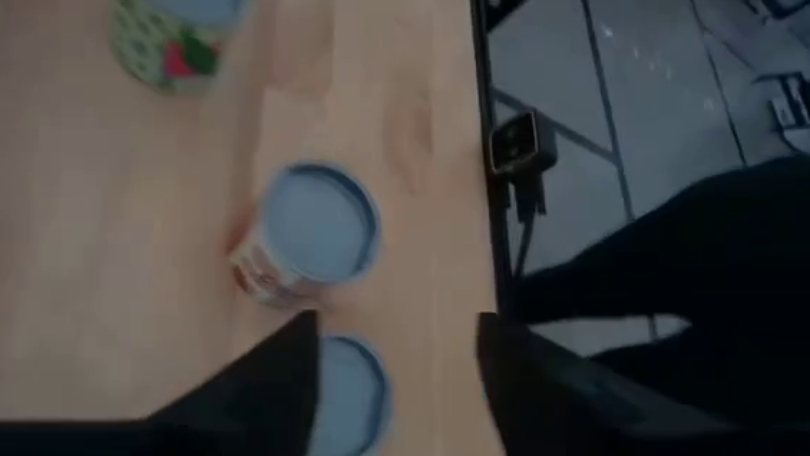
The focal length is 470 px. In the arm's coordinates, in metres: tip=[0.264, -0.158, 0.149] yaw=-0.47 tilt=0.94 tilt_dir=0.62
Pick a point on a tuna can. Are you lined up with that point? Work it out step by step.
Tuna can: at (307, 237)
Going straight down, the gripper lands at: (214, 409)
Error right in the picture ≈ 0.020 m
Error up in the picture ≈ 0.076 m
Picture right, in the arm's axes = (cos(yaw), sin(yaw)) = (cos(-0.47), sin(-0.47)) = (0.892, -0.453)
Picture up, in the arm's axes = (-sin(yaw), cos(yaw)) = (0.453, 0.892)
Move = error right × picture right + error up × picture up = 0.020 × (0.892, -0.453) + 0.076 × (0.453, 0.892) = (0.052, 0.059) m
New position = tip + move = (0.264, -0.158) + (0.052, 0.059) = (0.316, -0.099) m
Length of the move = √(0.052² + 0.059²) = 0.079 m
Lined up (within 0.02 m)? 0.079 ≥ 0.02, so no
